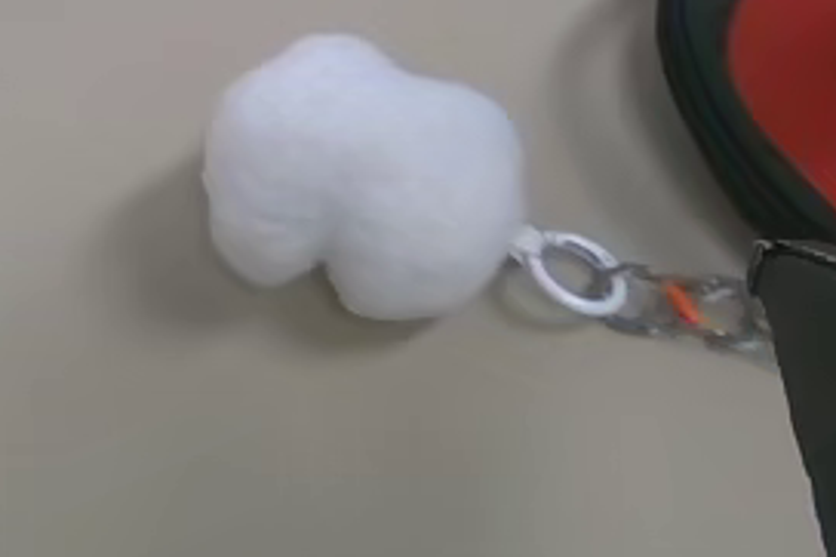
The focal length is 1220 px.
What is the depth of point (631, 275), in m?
0.244
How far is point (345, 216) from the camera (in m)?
0.230
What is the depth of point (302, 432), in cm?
22.7
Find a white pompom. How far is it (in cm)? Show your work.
Location: (354, 167)
Edge pixels: (211, 133), (521, 224)
Size in the image = sqrt((521 - 211)^2 + (224 - 133)^2) = 323 px
Physical size: about 6.3 cm
Depth = focal length * physical size / size in the image = 1220 * 6.3 / 323 = 23.8 cm
